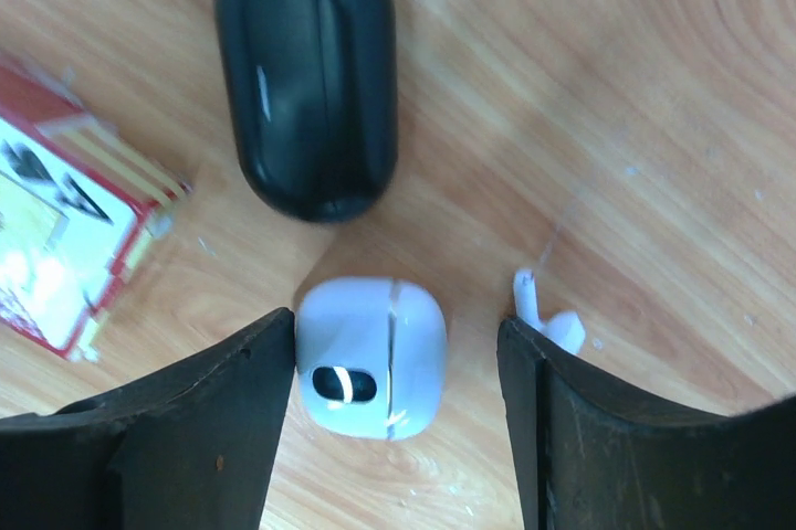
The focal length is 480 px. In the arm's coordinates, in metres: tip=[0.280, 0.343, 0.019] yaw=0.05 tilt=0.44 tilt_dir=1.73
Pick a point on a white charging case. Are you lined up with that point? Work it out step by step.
White charging case: at (372, 339)
Going straight down, the gripper lands at: (395, 319)
Offset right in the image ≈ -0.005 m
Offset up in the image ≈ 0.002 m
Image right, in the arm's axes = (cos(yaw), sin(yaw)) = (cos(0.05), sin(0.05)) = (0.999, 0.050)
Image up, in the arm's axes = (-sin(yaw), cos(yaw)) = (-0.050, 0.999)
Move = offset right × image right + offset up × image up = -0.005 × (0.999, 0.050) + 0.002 × (-0.050, 0.999) = (-0.005, 0.002) m
Target = tip + move = (0.280, 0.343) + (-0.005, 0.002) = (0.275, 0.345) m
Distance to move = √((-0.005)² + 0.002²) = 0.005 m
Lined up (within 0.02 m)? 0.005 < 0.02, so yes
